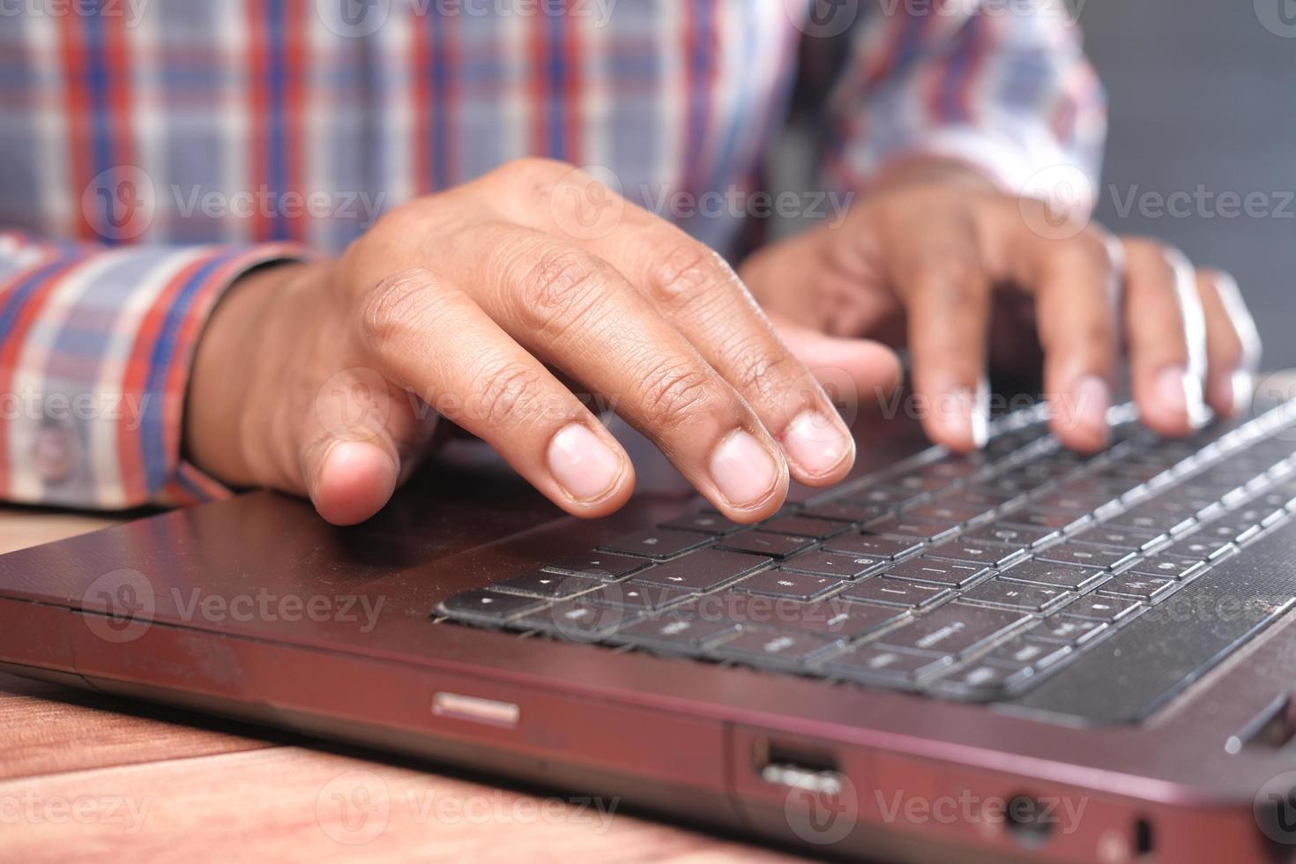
The keyboard key at (836, 618) sits 30.3 cm from the camera.
The overall length of the keyboard key at (836, 618) works out to 2.2 cm.
